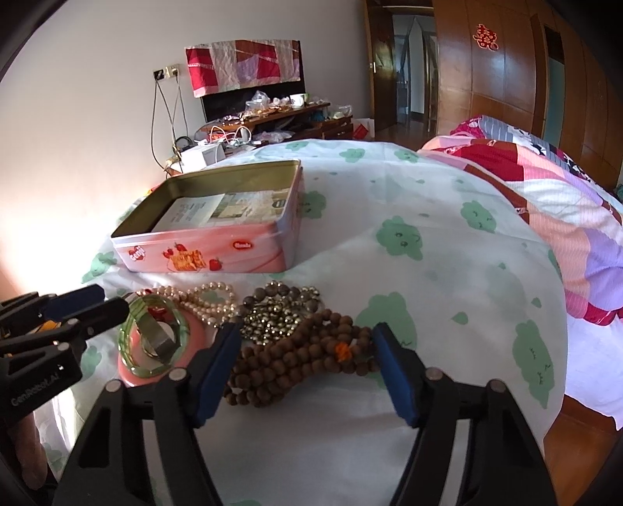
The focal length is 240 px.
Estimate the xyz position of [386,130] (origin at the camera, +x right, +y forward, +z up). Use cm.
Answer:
(119.7, 291.7, 196.6)

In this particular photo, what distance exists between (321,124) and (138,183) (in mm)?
1297

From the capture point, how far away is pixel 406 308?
0.505ft

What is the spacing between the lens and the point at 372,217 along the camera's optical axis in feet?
0.786

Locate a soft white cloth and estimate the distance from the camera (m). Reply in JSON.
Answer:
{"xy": [389, 271], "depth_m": 0.181}

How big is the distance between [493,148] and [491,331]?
69.7 centimetres

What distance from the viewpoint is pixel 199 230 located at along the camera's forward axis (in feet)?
0.568

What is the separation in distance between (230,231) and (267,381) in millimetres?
111

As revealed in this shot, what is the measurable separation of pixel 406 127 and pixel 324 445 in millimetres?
4165

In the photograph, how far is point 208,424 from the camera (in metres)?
0.108

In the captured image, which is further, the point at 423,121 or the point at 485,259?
the point at 423,121

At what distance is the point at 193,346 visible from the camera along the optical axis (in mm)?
142

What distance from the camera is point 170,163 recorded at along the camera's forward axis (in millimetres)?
1196

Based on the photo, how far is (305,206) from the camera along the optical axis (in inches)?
10.67

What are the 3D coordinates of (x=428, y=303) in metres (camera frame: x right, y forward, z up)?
(0.089, 0.153, -0.028)

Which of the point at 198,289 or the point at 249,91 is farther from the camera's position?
the point at 249,91

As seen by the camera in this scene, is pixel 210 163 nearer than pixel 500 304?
No

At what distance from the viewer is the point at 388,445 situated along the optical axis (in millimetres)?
89
